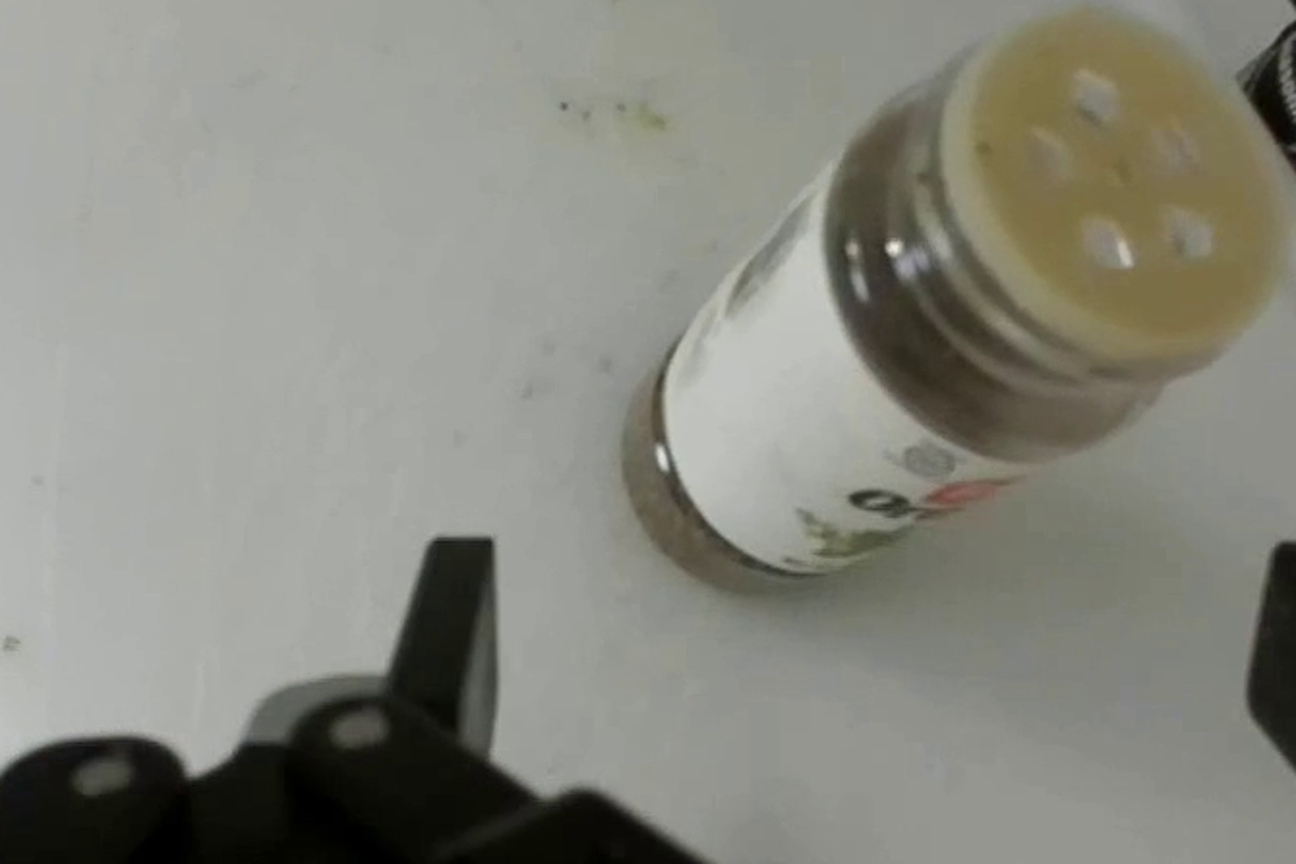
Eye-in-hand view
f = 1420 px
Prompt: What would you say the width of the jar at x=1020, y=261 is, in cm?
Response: 4.2 cm

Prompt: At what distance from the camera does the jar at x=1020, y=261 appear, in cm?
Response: 13.8 cm

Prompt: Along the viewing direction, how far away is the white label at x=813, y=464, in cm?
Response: 17.9 cm

